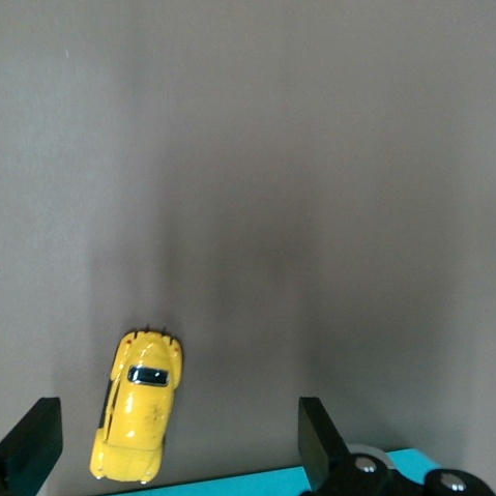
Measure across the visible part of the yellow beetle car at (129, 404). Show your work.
Actual size ≈ 4.2 cm
Edge pixels: (106, 399), (168, 414)
Size in pixels = √((168 - 106)² + (414 - 399)²) = 64 px
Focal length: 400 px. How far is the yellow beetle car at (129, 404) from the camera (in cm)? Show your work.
Distance from the camera = focal length · actual size / size in pixels = 400 · 4.2 / 64 = 26.2 cm
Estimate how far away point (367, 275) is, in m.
0.302
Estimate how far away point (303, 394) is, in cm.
30.6
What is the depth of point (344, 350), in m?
0.307
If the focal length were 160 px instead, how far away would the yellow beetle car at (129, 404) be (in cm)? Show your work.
Distance from the camera = focal length · actual size / size in pixels = 160 · 4.2 / 64 = 10.5 cm
